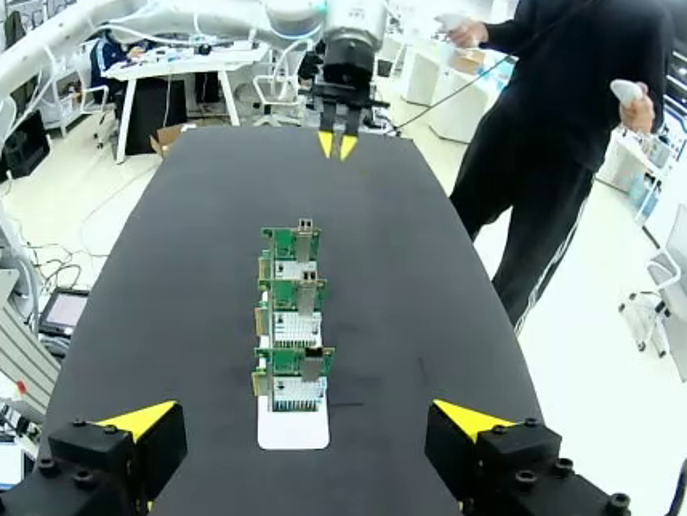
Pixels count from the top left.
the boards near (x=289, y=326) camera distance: 35 cm.
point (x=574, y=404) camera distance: 124 cm.
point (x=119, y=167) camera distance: 208 cm.
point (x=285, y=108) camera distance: 266 cm.
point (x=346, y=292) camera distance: 50 cm.
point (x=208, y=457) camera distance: 30 cm.
